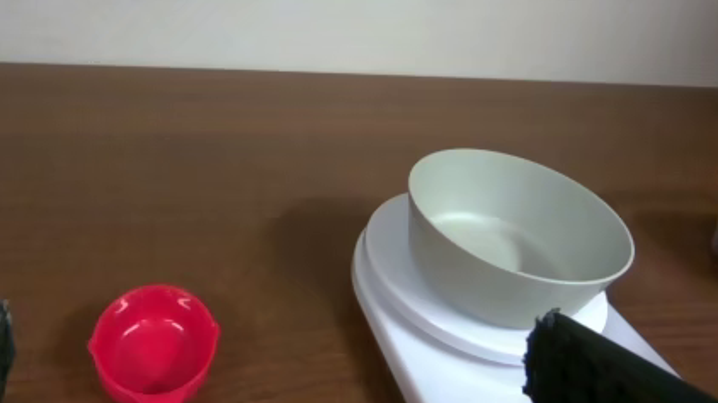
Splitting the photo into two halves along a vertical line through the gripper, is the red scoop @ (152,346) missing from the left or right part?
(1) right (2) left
1
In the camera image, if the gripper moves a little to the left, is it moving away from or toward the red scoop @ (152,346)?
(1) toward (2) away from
1
